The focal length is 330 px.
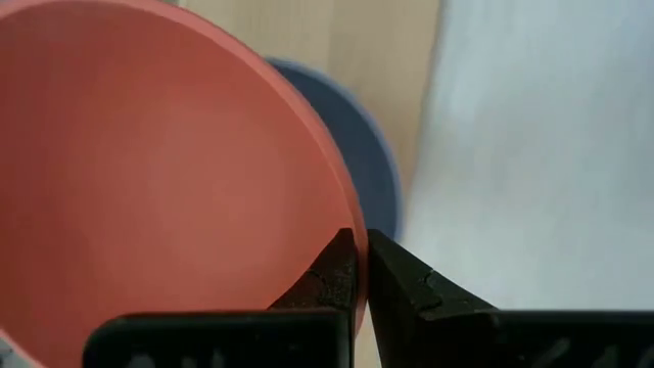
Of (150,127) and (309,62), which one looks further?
(309,62)

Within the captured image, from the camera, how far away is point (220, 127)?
119 mm

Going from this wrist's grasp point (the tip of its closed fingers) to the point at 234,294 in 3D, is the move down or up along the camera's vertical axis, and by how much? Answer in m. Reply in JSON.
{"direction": "down", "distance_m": 0.026}

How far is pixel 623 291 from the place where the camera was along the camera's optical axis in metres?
0.248

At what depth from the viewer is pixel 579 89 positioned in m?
0.238

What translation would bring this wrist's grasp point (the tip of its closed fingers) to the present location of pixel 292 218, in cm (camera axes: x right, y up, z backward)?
(-2.4, 0.8, -1.3)

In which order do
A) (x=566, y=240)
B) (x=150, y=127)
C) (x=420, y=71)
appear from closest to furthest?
(x=150, y=127) → (x=420, y=71) → (x=566, y=240)

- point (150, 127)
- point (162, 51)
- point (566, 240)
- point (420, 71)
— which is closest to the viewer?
point (162, 51)

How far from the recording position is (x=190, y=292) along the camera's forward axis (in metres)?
0.141

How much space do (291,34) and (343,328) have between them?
9.46 inches

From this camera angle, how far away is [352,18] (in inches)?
8.89

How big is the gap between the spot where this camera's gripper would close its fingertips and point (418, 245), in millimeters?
192

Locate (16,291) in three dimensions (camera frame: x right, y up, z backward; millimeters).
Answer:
(-119, -40, -125)

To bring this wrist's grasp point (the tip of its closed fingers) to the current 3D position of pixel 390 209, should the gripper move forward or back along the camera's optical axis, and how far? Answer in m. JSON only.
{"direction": "forward", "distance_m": 0.063}

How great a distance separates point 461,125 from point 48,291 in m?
0.271

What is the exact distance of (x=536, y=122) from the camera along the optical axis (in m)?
0.249

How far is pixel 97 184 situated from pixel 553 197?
0.292 m

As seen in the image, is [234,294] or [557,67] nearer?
[234,294]

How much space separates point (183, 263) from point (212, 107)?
6.9 centimetres

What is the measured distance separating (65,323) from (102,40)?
0.111 m

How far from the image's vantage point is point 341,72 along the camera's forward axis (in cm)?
23.3

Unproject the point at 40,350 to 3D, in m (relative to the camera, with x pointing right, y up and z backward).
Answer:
(-0.111, -0.062, -0.125)

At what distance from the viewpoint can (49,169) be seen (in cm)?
12.6

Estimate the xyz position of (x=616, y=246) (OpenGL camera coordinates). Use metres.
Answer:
(0.215, -0.045, -0.245)

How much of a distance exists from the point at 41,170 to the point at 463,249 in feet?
0.905

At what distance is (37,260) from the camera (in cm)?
12.9

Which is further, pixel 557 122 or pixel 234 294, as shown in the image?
pixel 557 122
